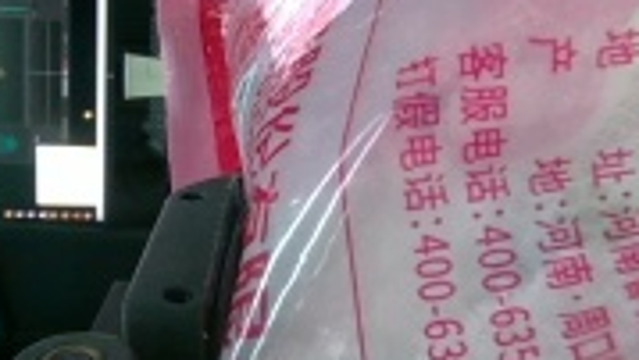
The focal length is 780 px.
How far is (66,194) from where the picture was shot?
6.973 ft

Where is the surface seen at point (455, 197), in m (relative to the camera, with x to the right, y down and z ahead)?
(0.016, 0.002, 0.095)

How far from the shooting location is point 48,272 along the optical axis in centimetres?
230.3

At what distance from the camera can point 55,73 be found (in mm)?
2092

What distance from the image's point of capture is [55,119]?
2.101 meters

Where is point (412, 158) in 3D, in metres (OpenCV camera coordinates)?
(0.012, -0.003, 0.100)

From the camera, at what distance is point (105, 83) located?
2108mm

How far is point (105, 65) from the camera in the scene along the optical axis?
211.2 cm

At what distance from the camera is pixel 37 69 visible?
2.085 metres

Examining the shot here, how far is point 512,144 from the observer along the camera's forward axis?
10.1cm

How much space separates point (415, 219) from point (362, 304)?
0.044ft

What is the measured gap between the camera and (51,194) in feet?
6.957

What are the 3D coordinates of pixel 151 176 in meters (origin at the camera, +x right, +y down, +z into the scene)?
(-0.470, -0.008, 2.164)
